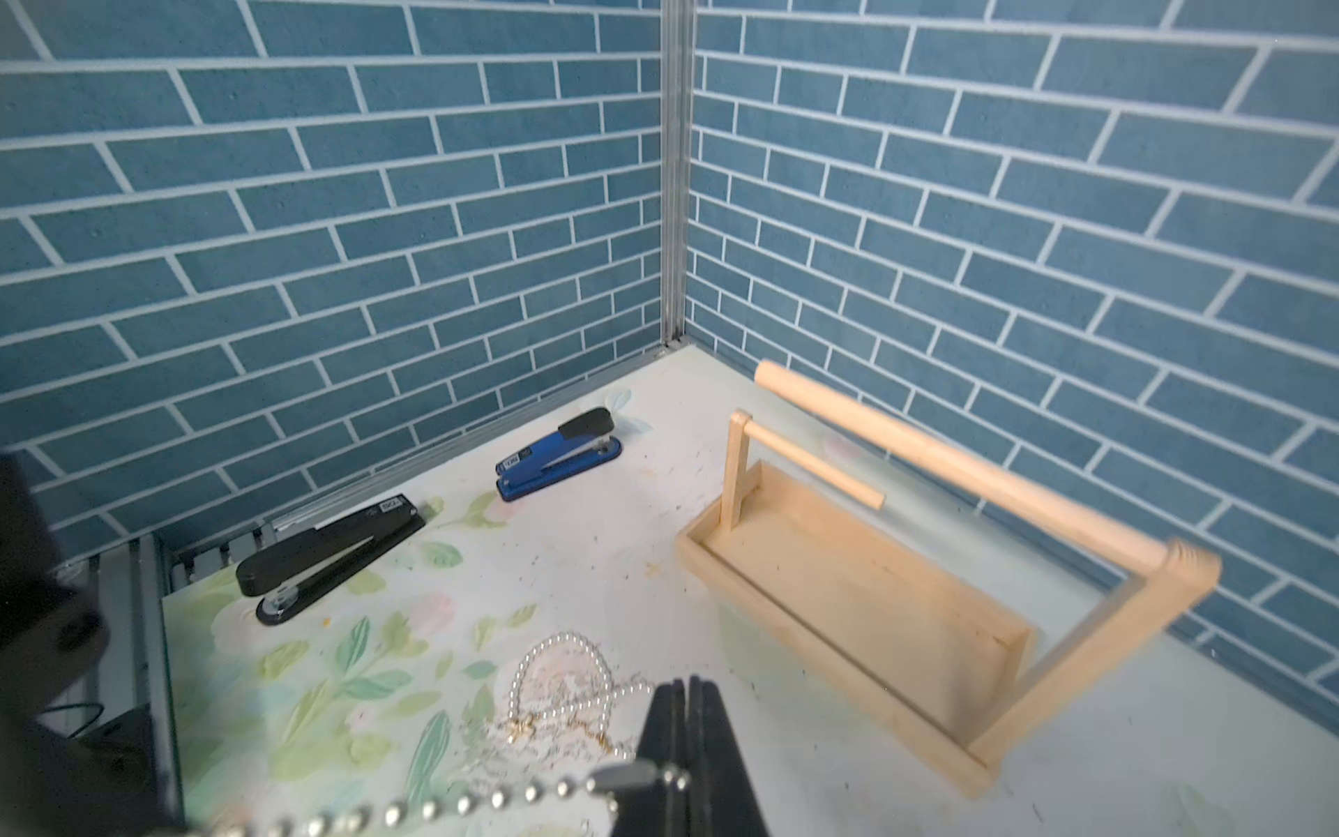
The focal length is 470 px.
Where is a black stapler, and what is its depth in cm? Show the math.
Location: (330, 555)
Endpoints: (314, 528), (347, 580)
Apparent size = sqrt((347 - 314)**2 + (580 - 528)**2) = 62 px
Physical size ~ 6.1 cm
Depth = focal length * physical size / apparent size = 470 * 6.1 / 62 = 46.2 cm
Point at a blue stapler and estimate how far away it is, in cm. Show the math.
Location: (558, 452)
Endpoints: (496, 480), (614, 429)
Apparent size = sqrt((614 - 496)**2 + (480 - 429)**2) = 129 px
Physical size ~ 14.9 cm
Depth = focal length * physical size / apparent size = 470 * 14.9 / 129 = 54.3 cm
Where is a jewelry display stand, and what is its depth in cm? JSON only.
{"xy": [869, 579], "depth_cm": 49.7}
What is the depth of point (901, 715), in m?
0.381
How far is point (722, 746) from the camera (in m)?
0.075
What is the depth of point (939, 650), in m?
0.444
